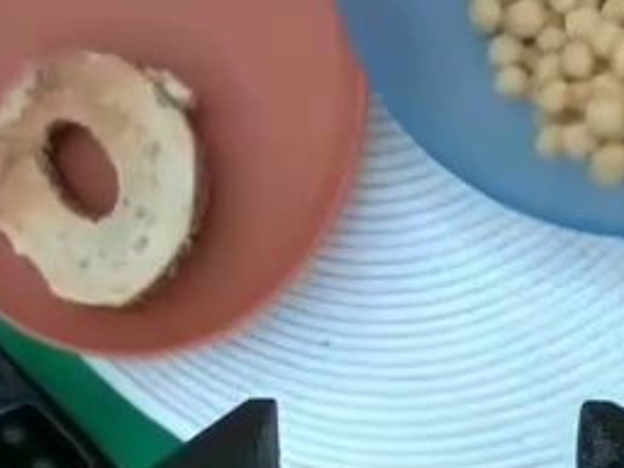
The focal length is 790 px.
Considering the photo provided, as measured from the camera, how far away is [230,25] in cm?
30.2

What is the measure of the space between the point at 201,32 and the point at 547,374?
0.591 ft

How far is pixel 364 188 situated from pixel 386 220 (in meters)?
0.014

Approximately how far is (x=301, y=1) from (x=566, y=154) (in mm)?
113

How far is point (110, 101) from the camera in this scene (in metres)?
0.299

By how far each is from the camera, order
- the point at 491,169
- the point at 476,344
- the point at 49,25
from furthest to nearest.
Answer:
the point at 49,25
the point at 476,344
the point at 491,169

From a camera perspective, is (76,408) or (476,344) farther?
(76,408)

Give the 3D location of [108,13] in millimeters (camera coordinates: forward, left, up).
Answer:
(322, 79, 86)

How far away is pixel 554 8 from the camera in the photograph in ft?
0.786

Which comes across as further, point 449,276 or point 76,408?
point 76,408

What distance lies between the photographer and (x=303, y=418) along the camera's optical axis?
1.001ft

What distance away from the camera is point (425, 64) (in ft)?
0.748

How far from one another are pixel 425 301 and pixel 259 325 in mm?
67

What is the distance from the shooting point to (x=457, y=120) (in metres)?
0.220

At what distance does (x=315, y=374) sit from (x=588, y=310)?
10.5 centimetres

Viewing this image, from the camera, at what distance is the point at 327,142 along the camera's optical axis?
27.7cm

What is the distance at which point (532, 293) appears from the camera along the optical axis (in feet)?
0.886

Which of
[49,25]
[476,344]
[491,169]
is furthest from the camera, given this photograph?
[49,25]

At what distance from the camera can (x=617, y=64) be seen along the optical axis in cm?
22.3

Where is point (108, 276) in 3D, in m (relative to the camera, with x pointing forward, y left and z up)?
(0.302, 0.076, -0.017)

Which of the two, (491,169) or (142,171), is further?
(142,171)

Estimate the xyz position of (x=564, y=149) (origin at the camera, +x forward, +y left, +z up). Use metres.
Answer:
(0.231, -0.075, 0.025)

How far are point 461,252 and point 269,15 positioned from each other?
11.0 cm
